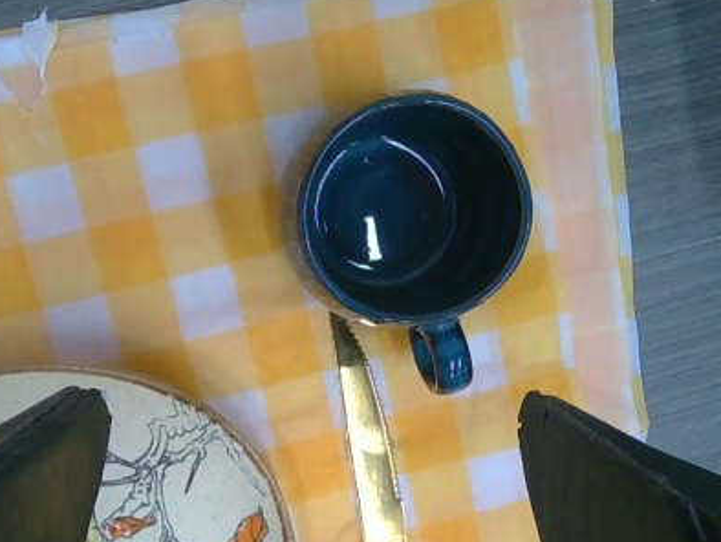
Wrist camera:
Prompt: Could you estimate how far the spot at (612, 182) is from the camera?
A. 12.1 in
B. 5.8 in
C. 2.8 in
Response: A

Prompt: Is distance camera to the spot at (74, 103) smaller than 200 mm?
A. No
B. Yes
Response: A

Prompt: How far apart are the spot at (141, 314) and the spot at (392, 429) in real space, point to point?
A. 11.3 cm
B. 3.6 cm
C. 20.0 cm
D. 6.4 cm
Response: A

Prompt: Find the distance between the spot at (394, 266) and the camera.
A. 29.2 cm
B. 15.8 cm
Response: A

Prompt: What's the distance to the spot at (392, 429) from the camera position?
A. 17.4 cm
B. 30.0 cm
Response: B

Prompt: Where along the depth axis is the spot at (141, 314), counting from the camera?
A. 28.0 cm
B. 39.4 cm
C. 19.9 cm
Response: A

